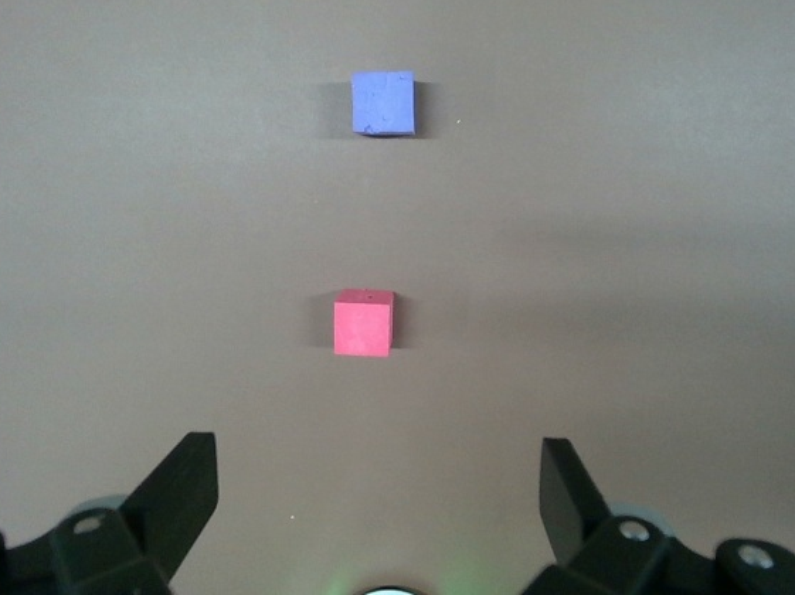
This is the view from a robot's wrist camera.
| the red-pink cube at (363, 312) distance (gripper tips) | 42.8 cm |
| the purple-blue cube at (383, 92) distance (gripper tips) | 44.6 cm |
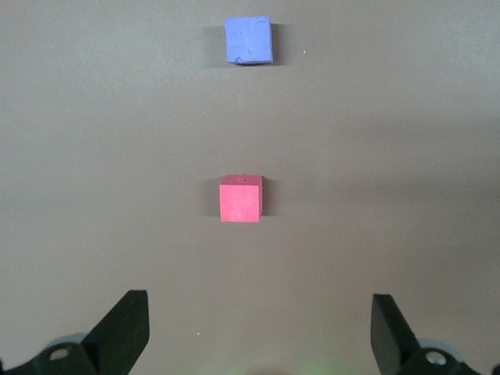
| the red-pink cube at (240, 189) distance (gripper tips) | 41.3 cm |
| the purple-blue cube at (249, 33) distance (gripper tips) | 43.6 cm |
